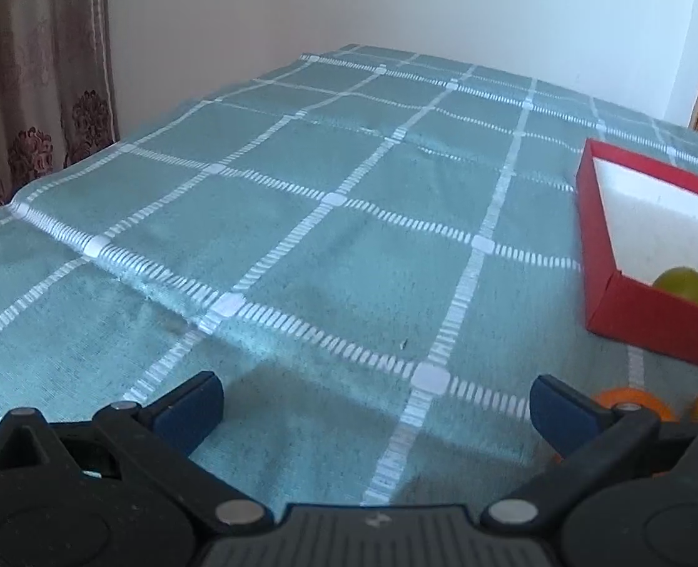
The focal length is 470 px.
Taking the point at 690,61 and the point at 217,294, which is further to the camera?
the point at 690,61

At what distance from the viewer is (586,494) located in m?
0.065

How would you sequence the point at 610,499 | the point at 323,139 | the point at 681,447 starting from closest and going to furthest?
the point at 610,499
the point at 681,447
the point at 323,139

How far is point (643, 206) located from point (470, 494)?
27.4 cm

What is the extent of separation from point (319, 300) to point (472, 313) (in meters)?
0.068

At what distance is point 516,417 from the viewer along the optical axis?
15.9 cm

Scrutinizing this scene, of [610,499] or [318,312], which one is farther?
[318,312]

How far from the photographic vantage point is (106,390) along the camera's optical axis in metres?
0.154

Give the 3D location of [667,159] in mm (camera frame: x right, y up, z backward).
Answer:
(348, 134, -411)

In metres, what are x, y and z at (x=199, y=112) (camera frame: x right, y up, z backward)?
(-0.135, 0.150, -0.380)

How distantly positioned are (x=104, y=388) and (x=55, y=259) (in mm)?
98

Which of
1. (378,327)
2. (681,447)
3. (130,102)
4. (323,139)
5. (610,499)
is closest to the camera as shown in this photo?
(610,499)

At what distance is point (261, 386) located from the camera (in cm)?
16.5

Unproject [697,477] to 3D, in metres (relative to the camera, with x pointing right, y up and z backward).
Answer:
(0.058, -0.034, -0.057)

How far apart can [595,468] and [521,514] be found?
2.0 centimetres

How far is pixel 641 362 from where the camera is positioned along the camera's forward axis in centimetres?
18.2

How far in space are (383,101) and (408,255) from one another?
9.98 inches

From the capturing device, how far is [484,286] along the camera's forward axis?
0.725ft

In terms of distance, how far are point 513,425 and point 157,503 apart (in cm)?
13.2

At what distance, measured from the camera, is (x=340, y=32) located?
0.782 m

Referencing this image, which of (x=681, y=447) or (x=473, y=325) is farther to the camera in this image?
(x=473, y=325)

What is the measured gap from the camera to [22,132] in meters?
0.703

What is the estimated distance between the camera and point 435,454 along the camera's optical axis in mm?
147
